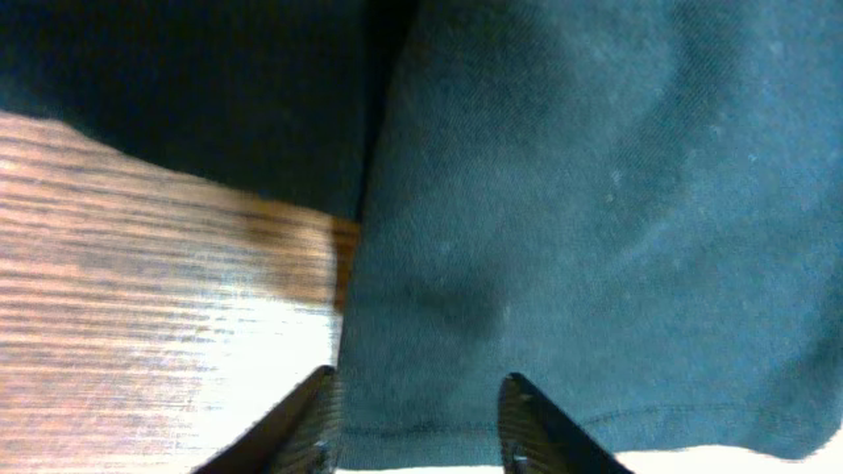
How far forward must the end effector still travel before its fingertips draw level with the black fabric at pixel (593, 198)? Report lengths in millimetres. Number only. 33
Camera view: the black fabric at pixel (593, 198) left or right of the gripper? right
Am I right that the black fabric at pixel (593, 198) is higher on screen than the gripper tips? yes
